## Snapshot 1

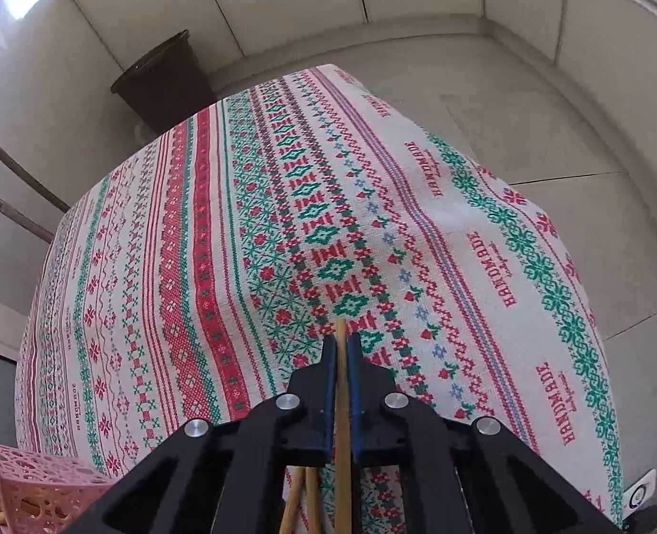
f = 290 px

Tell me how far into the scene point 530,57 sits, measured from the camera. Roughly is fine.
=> Approx. 528mm.
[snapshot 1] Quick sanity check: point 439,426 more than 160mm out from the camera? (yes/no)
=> No.
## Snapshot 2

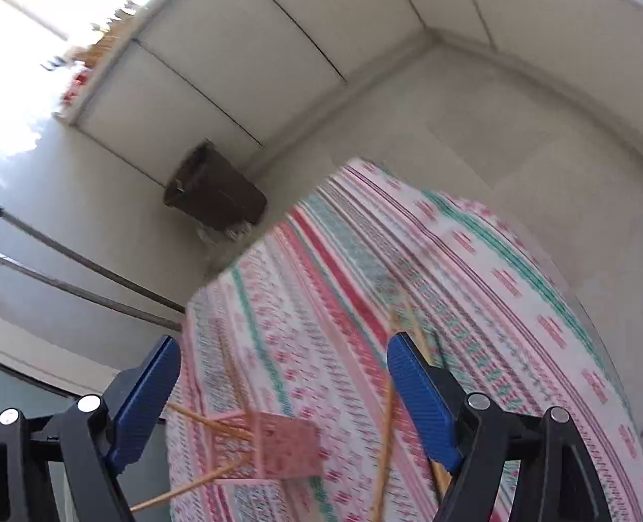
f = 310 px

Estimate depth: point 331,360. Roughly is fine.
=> Approx. 360mm.
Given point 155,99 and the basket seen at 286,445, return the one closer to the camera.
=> The basket seen at 286,445.
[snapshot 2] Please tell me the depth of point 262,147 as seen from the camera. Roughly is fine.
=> Approx. 1143mm.
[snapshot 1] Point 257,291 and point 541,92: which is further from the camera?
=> Point 541,92.
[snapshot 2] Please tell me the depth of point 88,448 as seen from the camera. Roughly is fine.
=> Approx. 45mm.
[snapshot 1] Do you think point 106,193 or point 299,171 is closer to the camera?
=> Point 299,171.
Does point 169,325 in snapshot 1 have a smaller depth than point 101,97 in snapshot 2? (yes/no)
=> Yes.
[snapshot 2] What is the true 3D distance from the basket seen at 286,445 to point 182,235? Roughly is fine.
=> Approx. 987mm.
